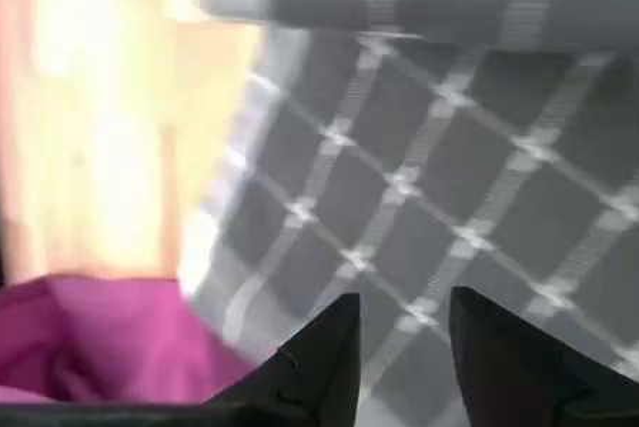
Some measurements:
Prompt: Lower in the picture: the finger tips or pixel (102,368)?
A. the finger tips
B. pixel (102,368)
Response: B

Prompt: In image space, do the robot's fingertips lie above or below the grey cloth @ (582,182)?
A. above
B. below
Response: B

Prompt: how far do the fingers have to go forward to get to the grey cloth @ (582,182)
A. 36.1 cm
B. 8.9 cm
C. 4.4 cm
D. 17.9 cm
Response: C

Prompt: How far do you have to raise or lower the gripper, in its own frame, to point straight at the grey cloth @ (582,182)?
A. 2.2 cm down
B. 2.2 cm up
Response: B

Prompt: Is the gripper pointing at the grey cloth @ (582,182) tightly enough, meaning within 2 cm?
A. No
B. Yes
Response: A

